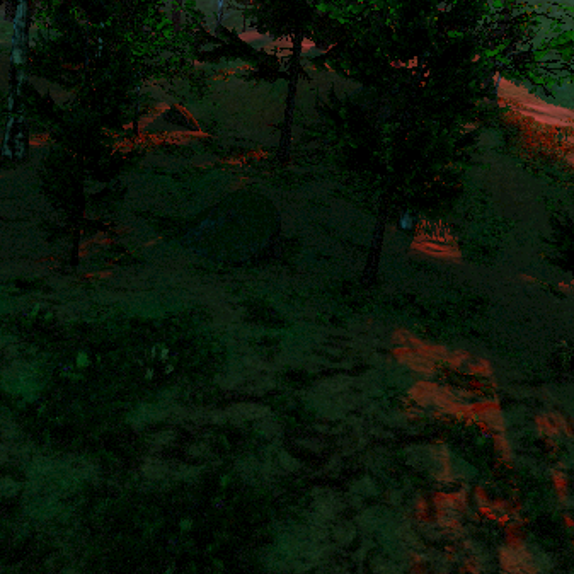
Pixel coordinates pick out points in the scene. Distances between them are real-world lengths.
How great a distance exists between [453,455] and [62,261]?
9537 mm

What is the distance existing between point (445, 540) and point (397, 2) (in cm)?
1093

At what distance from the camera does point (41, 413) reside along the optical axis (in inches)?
336

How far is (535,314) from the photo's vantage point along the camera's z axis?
15175 millimetres

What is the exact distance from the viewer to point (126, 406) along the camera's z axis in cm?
889

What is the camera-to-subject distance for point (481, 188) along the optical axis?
2228 centimetres

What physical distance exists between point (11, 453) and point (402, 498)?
17.8ft

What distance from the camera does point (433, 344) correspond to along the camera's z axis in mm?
12427

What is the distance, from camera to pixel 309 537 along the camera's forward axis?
7.23 meters

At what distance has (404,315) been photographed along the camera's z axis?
13.6 metres

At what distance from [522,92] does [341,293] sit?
3192 cm

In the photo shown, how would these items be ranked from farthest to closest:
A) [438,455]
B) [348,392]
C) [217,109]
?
[217,109] → [348,392] → [438,455]

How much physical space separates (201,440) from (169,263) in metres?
6.48

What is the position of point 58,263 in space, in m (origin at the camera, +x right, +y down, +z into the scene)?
(-5.16, -0.59, 13.01)

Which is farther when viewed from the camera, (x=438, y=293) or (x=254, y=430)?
(x=438, y=293)

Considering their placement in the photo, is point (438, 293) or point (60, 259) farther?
point (438, 293)

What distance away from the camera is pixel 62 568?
648 cm

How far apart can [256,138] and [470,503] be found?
25412mm

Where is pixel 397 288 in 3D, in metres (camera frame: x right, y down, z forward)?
(3.13, 0.02, 15.00)

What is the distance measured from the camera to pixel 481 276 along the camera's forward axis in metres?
17.2

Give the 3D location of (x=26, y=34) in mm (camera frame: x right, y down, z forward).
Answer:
(-7951, -7810, 17048)

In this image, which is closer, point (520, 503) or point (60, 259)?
point (520, 503)

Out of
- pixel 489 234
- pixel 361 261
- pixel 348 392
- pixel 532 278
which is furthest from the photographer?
pixel 489 234
